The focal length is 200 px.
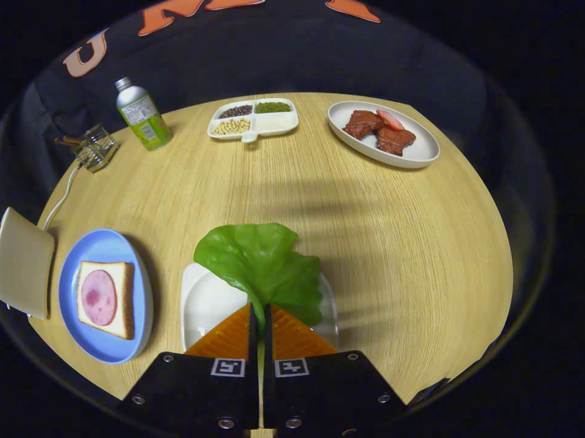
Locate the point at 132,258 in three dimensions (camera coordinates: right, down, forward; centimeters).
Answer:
(-18.3, 5.2, 17.2)

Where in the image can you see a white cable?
[63,198]

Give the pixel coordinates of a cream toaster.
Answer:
(23, 263)

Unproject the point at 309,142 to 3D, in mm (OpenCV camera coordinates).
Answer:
(29, -131, 281)

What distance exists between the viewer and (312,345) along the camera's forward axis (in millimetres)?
85

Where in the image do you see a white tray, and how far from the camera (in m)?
[208, 301], 0.159 m

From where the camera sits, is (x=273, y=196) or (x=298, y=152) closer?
(x=273, y=196)

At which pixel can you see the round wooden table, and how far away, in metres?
(384, 243), 0.198 metres

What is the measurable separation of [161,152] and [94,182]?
0.209 meters

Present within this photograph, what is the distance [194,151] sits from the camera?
0.943ft

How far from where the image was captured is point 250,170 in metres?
0.256

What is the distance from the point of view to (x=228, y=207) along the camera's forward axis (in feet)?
0.738

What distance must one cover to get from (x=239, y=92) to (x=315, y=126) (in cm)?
33.2

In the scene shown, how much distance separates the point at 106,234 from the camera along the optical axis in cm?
17.3

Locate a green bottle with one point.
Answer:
[142,114]

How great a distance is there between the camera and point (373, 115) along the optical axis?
0.276 metres

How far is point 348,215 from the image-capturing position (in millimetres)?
216

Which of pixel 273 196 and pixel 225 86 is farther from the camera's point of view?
pixel 225 86

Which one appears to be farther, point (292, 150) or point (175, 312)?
point (292, 150)

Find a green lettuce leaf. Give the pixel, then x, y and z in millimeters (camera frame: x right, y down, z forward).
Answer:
[256, 261], at (-27, 39, 152)

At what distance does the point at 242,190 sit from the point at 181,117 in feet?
1.156

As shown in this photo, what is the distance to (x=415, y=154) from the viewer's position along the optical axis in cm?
26.2

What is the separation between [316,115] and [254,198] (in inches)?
9.40
